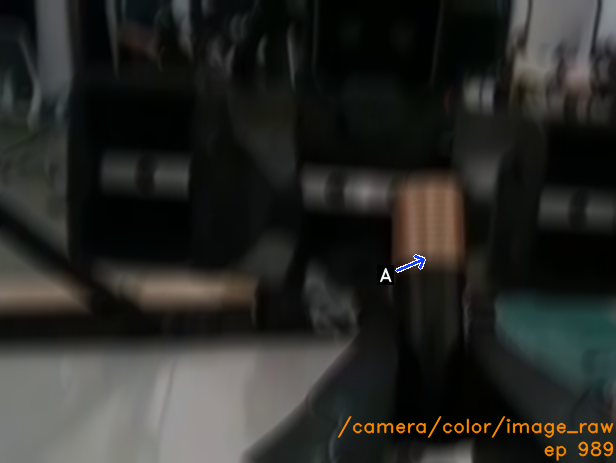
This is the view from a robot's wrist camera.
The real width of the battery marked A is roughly 13 millimeters.
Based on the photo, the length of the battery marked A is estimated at 50 millimeters.
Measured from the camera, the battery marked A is 105 millimeters away.
